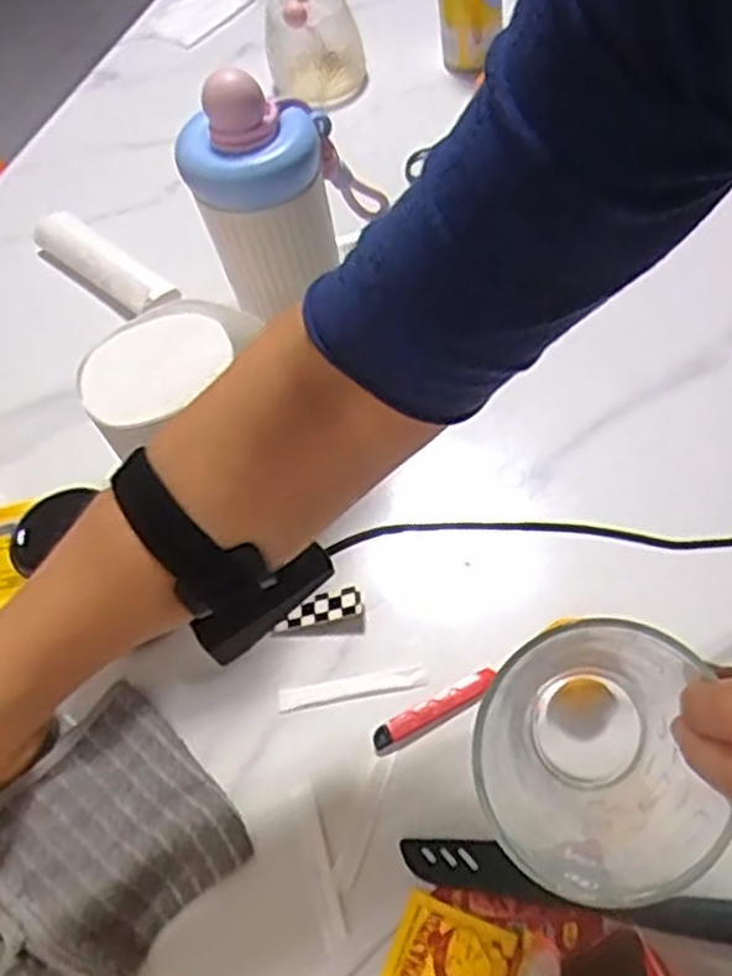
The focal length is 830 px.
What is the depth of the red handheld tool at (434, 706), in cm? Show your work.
Edge pixels: (372, 743), (494, 676)
Actual size parallel to the image plane: about 8.1 cm
Size in the image = sqrt((494 - 372)^2 + (743 - 676)^2) = 139 px
Depth = focal length * actual size / size in the image = 830 * 8.1 / 139 = 48.4 cm
